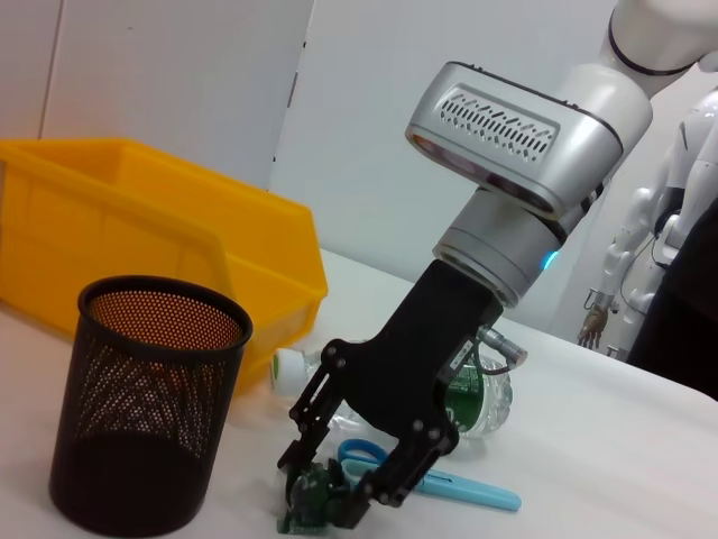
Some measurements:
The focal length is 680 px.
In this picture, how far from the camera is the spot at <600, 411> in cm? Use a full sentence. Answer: The camera is separated from the spot at <600, 411> by 65.2 cm.
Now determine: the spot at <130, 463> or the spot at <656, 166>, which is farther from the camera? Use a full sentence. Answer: Out of the spot at <130, 463> and the spot at <656, 166>, the one further from the camera is the spot at <656, 166>.
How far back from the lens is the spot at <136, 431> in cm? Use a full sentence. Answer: Relative to the camera, the spot at <136, 431> sits at a depth of 31.6 cm.
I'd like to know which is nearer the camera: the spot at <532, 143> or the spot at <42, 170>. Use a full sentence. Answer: Of the spot at <532, 143> and the spot at <42, 170>, the camera is closer to the spot at <532, 143>.
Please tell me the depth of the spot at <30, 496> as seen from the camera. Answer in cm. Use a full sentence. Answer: From the viewpoint of this photo, the spot at <30, 496> is 33.8 cm away.
